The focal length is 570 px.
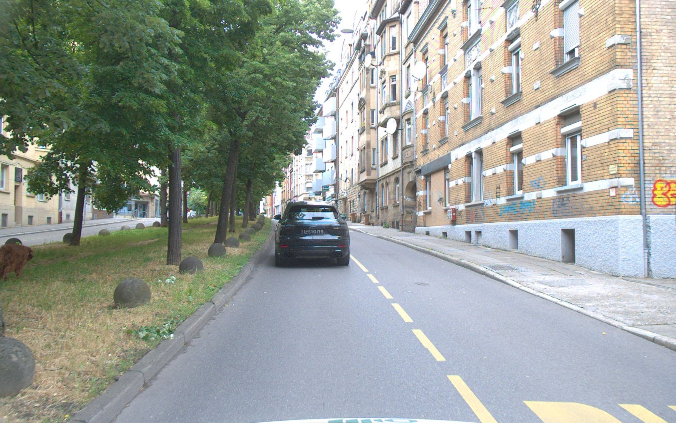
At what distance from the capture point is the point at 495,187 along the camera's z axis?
68.4ft

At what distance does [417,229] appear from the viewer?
108 feet

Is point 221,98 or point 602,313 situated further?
point 221,98

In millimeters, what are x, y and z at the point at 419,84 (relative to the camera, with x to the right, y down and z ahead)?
(4368, -6751, 32537)

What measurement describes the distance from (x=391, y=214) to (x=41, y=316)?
112 feet

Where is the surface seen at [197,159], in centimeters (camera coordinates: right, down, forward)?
(-688, -218, 2675)

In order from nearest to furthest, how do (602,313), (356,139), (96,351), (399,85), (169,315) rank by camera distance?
(96,351) < (169,315) < (602,313) < (399,85) < (356,139)

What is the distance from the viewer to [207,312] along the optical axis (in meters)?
7.88

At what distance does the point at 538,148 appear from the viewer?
1738 centimetres

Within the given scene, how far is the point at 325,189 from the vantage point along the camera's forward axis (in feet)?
254

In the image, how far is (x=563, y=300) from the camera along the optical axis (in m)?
10.0

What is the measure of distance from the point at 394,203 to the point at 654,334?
104ft

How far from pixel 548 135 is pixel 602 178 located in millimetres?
3165

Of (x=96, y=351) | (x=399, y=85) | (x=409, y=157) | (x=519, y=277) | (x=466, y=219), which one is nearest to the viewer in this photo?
(x=96, y=351)

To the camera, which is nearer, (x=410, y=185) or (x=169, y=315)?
(x=169, y=315)

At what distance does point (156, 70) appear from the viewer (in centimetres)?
1071

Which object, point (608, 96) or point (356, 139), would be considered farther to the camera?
point (356, 139)

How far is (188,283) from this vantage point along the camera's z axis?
979 cm

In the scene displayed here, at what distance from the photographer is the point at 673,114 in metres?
13.3

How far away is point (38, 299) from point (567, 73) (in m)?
13.7

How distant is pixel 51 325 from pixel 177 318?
56.4 inches

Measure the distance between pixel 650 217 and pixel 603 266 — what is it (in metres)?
1.53

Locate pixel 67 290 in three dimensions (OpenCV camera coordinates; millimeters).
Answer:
(-4318, 1236, 8901)
